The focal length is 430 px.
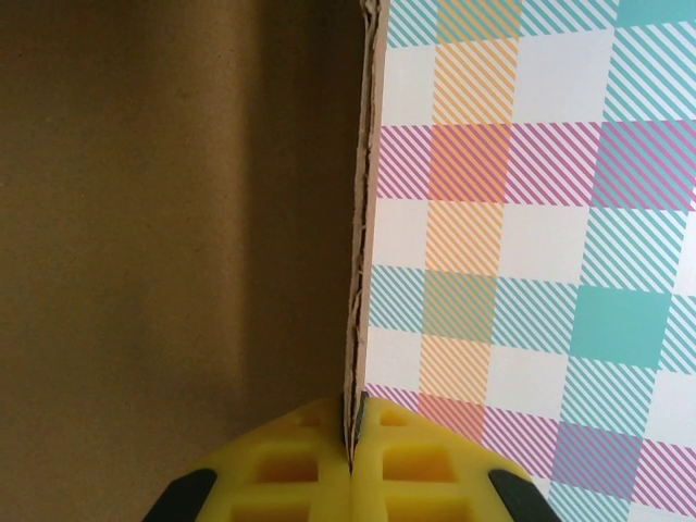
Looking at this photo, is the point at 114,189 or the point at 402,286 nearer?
the point at 114,189

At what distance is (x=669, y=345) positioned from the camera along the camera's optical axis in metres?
0.458

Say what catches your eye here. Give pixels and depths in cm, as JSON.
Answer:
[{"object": "upright panel", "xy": [163, 219], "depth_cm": 11.8}]

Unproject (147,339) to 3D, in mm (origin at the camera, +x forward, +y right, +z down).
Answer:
(125, -58, 23)

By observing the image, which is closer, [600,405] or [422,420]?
[422,420]

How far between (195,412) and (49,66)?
0.107m

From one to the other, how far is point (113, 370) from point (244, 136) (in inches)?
3.21

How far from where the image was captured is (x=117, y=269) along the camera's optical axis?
12.4 cm

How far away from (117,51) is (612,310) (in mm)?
520

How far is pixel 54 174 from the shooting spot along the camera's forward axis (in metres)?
0.124

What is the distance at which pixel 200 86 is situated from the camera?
0.364 ft

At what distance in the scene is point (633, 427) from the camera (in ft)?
1.612

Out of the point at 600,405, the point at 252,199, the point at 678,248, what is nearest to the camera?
the point at 252,199

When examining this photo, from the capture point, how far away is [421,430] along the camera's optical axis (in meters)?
0.073

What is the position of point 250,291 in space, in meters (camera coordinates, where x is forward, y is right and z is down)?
(0.116, -0.025, 0.008)

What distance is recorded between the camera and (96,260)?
0.409 ft

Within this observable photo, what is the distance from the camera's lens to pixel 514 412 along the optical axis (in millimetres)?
540

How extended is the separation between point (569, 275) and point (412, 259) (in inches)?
7.10
